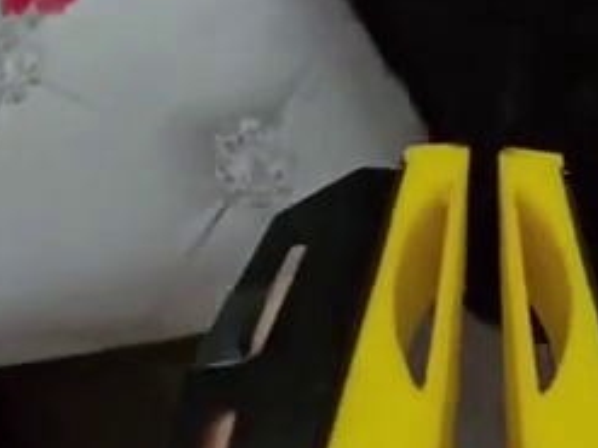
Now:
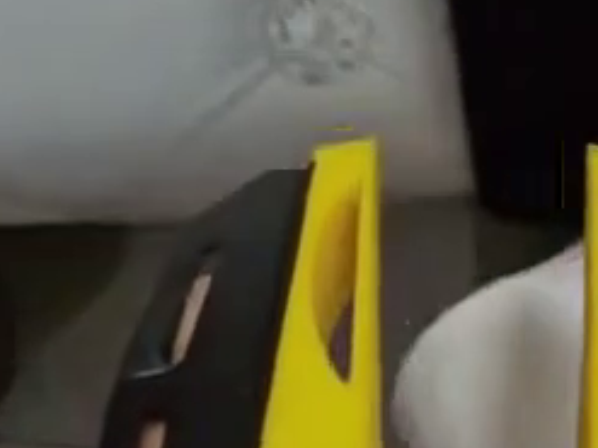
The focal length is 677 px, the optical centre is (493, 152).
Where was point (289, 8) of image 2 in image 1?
[226, 155]
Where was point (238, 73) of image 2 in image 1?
[203, 213]
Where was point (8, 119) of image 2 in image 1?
[52, 274]
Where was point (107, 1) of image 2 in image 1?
[99, 171]
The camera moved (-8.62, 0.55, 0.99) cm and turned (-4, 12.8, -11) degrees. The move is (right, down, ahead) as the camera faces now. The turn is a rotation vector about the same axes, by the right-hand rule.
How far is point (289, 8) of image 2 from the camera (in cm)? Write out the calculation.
Same point in image 1: (226, 155)
Lens distortion: too large to triangulate
Depth by eye: about 21.2 cm
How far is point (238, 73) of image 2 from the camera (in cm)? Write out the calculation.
Same point in image 1: (203, 213)
Lens distortion: too large to triangulate
Depth by eye: about 21.4 cm
